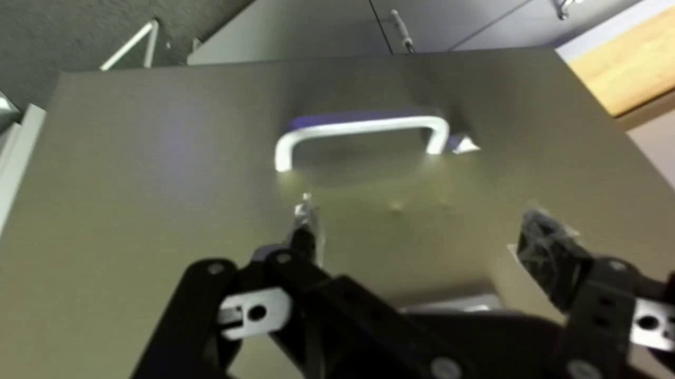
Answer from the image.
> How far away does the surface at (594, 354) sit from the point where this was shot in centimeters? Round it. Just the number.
7
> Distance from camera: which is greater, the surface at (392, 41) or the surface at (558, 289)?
surface at (392, 41)
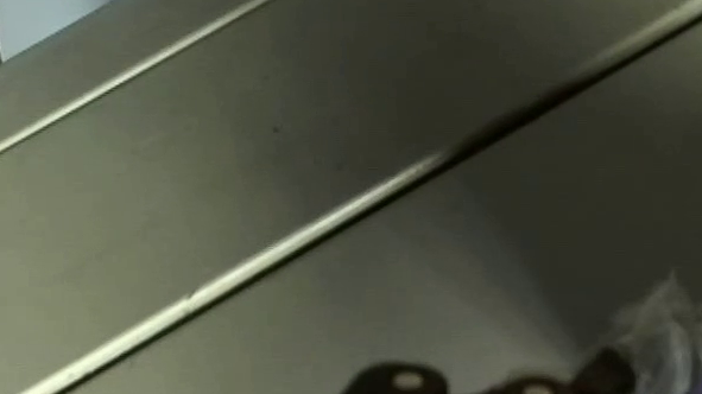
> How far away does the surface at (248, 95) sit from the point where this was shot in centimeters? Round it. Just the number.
25
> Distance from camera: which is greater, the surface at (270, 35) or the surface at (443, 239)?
surface at (270, 35)
